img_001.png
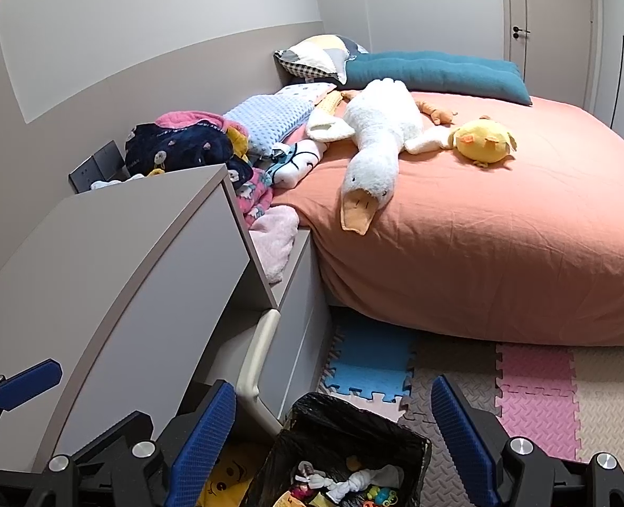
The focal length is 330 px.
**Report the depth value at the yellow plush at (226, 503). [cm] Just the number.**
61.3

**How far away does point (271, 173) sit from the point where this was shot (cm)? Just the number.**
88.2

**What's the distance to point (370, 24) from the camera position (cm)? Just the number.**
226.6

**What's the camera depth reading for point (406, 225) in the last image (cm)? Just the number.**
77.9

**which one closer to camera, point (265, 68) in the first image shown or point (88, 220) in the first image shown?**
point (88, 220) in the first image shown

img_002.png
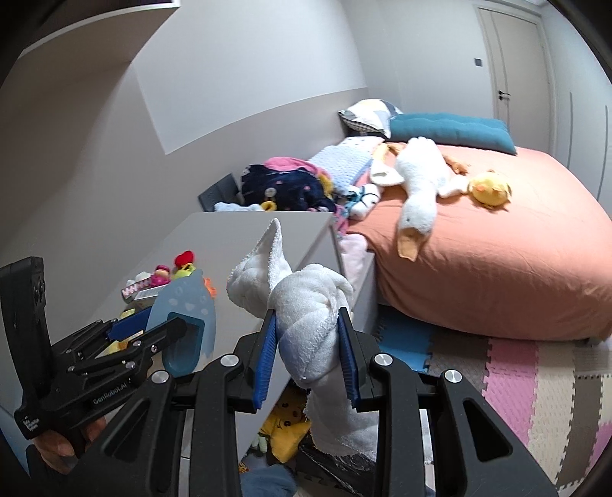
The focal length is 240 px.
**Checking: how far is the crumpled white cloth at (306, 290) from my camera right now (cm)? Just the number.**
11.9

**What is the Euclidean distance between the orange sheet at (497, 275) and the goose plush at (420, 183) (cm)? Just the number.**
47.8

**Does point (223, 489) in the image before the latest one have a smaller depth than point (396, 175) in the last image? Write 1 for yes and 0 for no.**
1

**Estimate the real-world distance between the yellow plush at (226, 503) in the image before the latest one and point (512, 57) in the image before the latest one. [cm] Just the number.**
343.0

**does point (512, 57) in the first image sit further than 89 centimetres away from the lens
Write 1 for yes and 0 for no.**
1

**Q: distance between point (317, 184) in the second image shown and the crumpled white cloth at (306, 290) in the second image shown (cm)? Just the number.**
64.7

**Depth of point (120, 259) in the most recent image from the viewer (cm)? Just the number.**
50.4

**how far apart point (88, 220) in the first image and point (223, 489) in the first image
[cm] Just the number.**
70.0

